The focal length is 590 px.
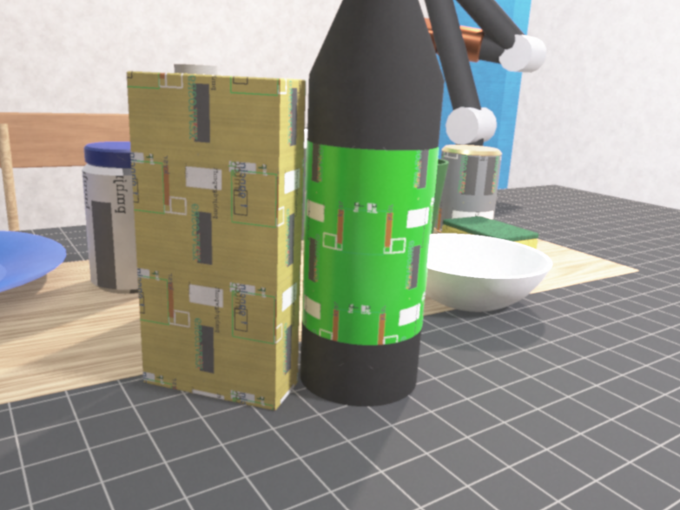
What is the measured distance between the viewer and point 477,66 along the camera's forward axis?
2283 mm

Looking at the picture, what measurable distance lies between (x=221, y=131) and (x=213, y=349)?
0.124m

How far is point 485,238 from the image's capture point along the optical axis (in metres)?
0.572

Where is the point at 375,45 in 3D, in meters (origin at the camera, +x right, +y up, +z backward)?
(0.018, 0.105, -0.295)

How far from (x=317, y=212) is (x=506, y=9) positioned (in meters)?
2.099

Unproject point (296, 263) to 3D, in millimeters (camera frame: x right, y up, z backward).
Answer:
(-25, -5, -338)

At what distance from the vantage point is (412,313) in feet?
1.120

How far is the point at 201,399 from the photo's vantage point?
1.134ft

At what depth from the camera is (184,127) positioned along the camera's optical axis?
0.306 meters

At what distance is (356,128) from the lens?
0.301m

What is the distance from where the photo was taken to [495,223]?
67.7 centimetres

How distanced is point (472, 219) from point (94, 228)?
1.369 feet

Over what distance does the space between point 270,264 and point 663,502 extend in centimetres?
22.3

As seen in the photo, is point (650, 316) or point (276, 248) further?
point (650, 316)

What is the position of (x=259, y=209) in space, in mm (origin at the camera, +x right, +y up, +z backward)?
(-42, 24, -305)

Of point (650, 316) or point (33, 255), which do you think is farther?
point (33, 255)

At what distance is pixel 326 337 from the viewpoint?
0.340m

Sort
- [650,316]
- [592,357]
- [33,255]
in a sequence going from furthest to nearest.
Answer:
[33,255]
[650,316]
[592,357]

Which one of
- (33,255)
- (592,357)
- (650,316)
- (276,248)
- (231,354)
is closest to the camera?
(276,248)

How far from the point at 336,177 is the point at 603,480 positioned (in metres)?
0.203

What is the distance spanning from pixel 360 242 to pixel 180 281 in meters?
0.105

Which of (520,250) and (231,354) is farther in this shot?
(520,250)

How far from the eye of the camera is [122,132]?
1792mm
